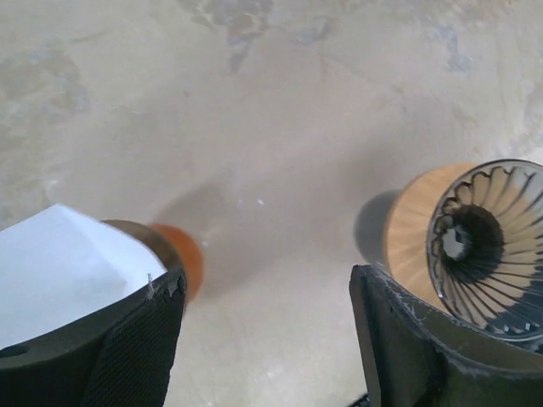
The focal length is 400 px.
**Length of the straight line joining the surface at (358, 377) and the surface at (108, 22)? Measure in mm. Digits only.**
454

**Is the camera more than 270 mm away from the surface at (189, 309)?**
yes

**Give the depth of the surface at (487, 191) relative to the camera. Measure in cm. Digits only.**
25.7

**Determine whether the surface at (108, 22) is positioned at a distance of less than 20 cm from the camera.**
no

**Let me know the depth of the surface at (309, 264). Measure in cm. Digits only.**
42.3

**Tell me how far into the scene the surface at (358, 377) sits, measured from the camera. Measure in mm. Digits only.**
420

